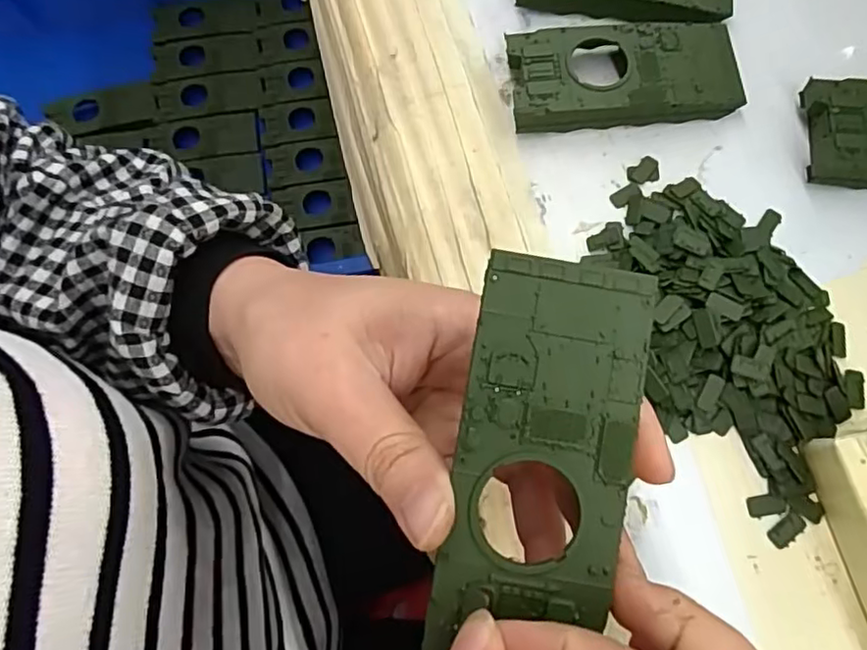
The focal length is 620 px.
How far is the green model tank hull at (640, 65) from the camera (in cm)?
28.9
